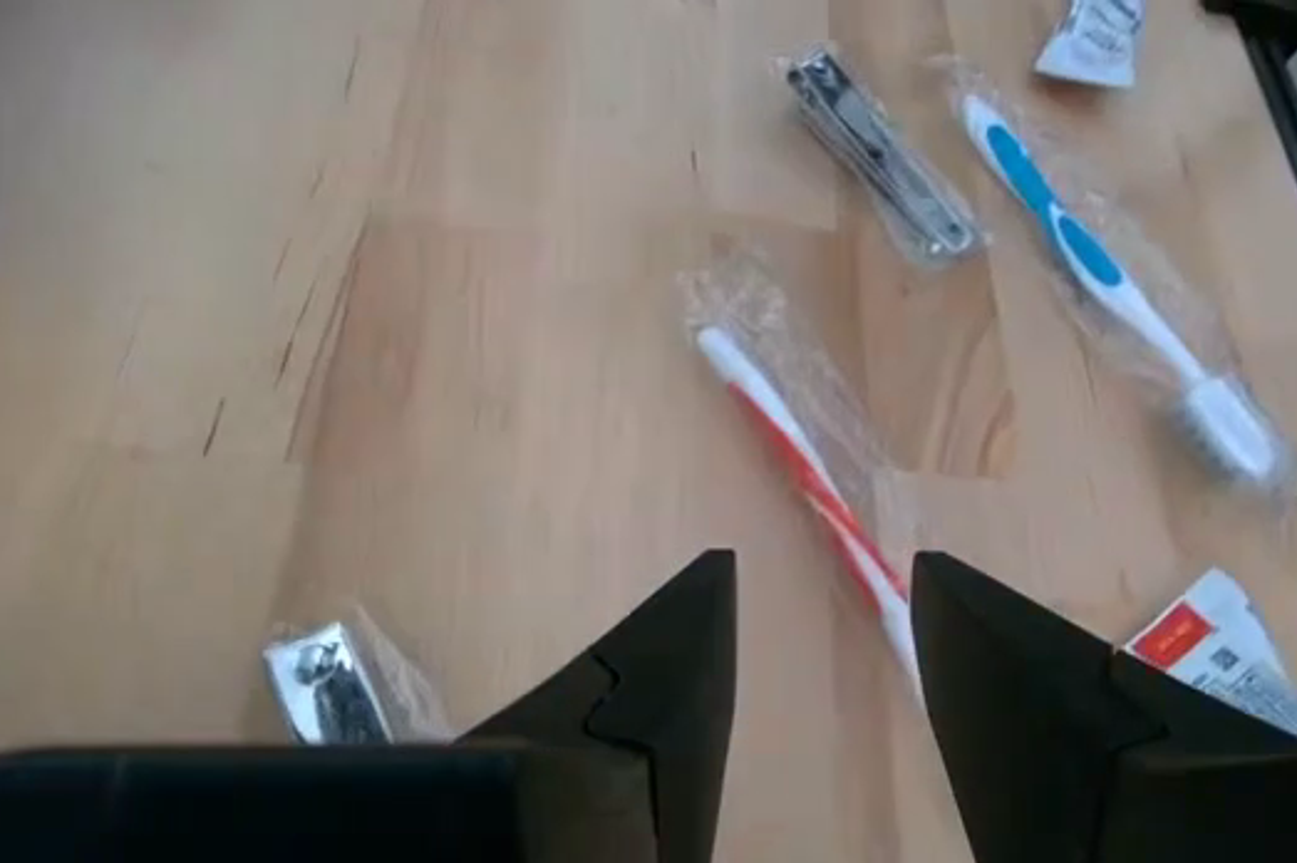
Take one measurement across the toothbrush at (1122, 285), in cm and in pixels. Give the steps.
True size ≈ 16.4 cm
Opposite edges: (980, 97), (1274, 487)
Apparent size = sqrt((1274 - 980)^2 + (487 - 97)^2) = 488 px
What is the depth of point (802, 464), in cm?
20.4
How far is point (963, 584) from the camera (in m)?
0.093
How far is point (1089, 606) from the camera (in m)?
0.219
